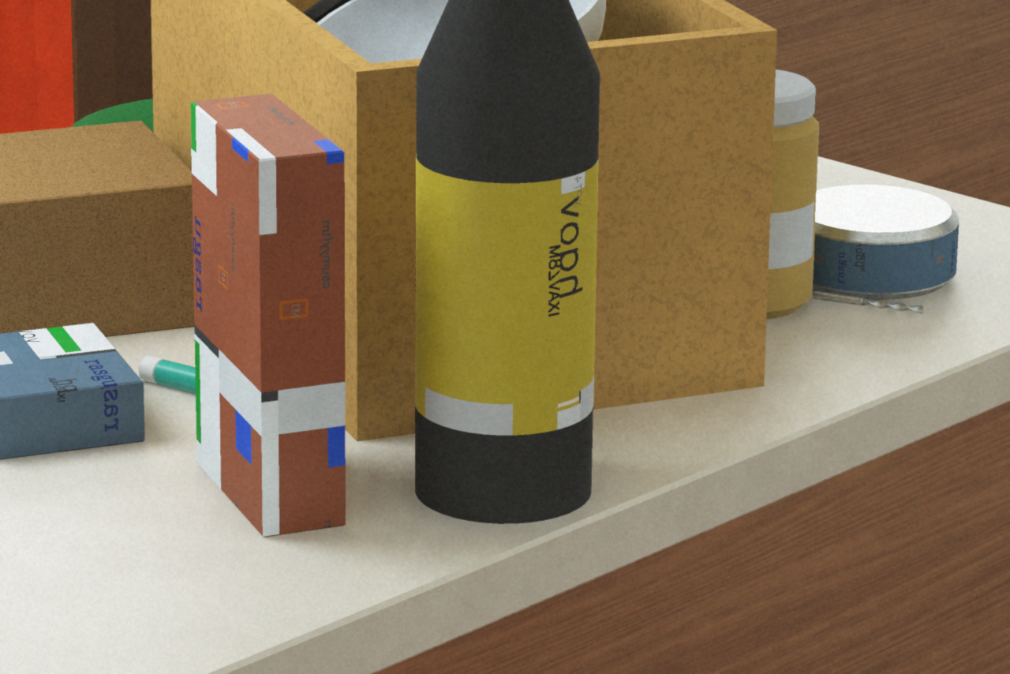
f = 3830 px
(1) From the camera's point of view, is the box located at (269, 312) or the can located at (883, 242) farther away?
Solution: The can
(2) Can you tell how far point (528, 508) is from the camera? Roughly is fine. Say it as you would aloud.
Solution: One hundred sixty-one centimetres
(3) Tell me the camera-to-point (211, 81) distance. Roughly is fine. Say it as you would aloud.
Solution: One hundred eighty-four centimetres
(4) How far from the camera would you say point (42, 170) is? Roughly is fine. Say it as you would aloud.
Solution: One hundred eighty-three centimetres
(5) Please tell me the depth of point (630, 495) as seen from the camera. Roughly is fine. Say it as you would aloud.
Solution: One hundred sixty-four centimetres
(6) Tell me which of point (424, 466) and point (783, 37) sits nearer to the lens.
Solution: Point (424, 466)
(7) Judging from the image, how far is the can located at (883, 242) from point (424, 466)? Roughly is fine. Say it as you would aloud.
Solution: Thirty-five centimetres
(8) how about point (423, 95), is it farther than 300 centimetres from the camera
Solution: No
